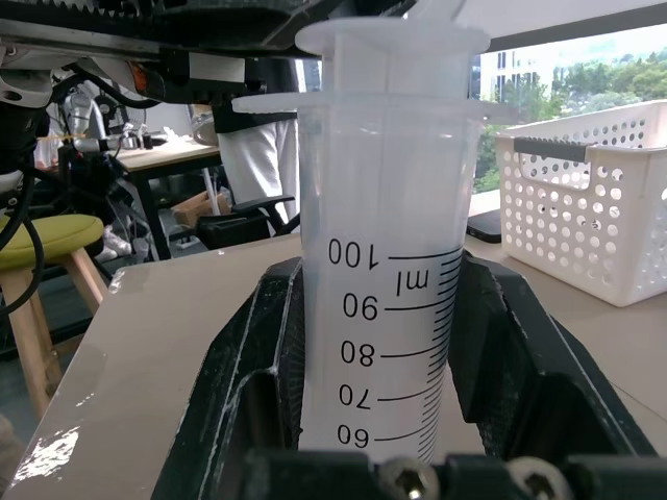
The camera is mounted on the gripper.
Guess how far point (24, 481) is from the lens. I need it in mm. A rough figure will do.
251 millimetres

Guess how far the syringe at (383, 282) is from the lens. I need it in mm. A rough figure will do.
75 millimetres

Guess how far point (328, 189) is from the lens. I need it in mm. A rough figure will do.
75 millimetres

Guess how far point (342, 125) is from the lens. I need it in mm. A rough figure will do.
71 millimetres

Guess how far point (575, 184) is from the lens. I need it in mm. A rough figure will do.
332 millimetres

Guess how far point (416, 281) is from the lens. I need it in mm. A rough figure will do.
76 millimetres

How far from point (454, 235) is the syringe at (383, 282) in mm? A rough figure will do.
17 millimetres

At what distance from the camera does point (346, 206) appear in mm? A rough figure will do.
74 millimetres

